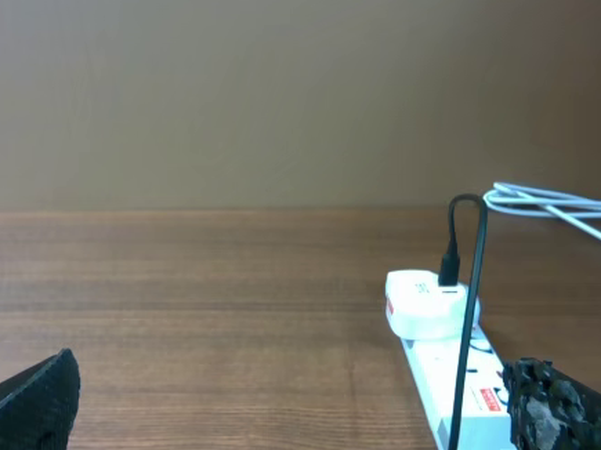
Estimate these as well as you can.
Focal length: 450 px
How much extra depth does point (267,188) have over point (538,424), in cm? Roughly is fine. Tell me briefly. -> That's about 55 centimetres.
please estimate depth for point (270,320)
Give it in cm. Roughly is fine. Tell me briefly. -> 41 centimetres, roughly.
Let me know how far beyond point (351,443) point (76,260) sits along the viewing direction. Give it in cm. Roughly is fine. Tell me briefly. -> About 21 centimetres.
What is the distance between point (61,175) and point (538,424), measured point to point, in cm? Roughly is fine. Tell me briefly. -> I get 65 centimetres.
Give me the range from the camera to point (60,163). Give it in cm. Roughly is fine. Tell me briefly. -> It's about 60 centimetres away.
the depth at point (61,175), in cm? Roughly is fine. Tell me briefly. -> About 60 centimetres from the camera.
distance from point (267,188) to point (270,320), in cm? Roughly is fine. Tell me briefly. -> Approximately 26 centimetres.
